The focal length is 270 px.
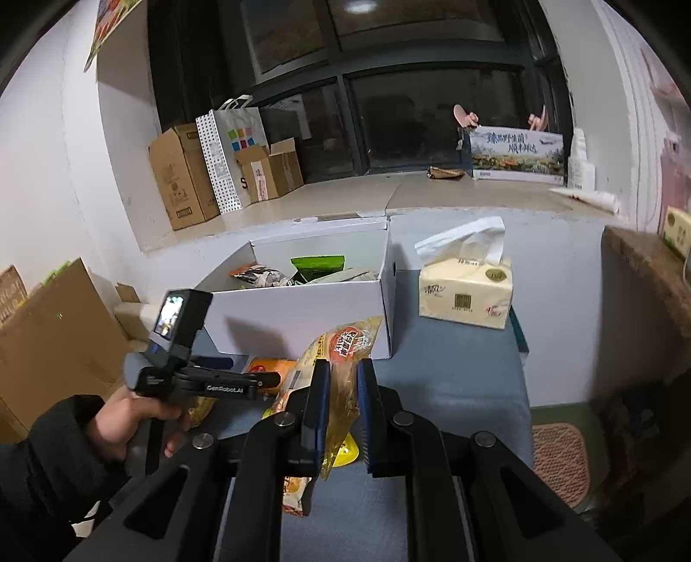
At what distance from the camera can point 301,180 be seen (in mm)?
1008

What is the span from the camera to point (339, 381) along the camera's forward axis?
12.0 cm

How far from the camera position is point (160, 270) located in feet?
2.654

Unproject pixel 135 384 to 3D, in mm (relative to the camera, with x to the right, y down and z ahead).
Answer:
(-182, 76, 175)

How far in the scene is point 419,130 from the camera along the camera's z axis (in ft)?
2.628

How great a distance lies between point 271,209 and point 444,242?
1.791 feet

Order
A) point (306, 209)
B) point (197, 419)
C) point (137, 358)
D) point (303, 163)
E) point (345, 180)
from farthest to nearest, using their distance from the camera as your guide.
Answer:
point (303, 163)
point (345, 180)
point (306, 209)
point (197, 419)
point (137, 358)

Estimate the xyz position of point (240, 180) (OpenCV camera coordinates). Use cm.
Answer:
(-36.4, -43.2, 84.8)

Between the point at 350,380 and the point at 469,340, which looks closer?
the point at 350,380

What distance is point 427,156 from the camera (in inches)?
33.34

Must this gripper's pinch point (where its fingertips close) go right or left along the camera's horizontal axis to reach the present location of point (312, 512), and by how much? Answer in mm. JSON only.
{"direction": "left", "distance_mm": 27}

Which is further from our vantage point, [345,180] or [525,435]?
[345,180]

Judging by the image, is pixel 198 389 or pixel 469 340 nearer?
pixel 198 389

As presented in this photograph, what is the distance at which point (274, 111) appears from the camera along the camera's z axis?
0.904m

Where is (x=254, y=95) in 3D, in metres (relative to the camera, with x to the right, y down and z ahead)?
(-0.369, -0.871, 0.845)

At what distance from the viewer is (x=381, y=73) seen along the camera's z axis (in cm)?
70.1

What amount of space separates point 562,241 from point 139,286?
1.448 meters

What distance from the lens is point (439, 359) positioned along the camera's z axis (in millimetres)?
319

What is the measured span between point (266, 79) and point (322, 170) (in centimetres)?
52.1

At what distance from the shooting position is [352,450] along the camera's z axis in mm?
216

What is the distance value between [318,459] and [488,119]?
1.069 metres

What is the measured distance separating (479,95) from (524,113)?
0.184 m

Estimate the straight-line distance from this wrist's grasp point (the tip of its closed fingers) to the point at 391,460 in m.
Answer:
0.067

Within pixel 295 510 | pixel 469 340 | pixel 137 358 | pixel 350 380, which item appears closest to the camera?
pixel 350 380

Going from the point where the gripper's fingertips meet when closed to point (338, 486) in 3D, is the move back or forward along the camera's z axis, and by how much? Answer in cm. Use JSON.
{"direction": "forward", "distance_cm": 8.0}

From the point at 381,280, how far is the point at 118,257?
1222 millimetres

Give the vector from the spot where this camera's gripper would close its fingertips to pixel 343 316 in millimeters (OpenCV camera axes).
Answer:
(3, -16, 183)
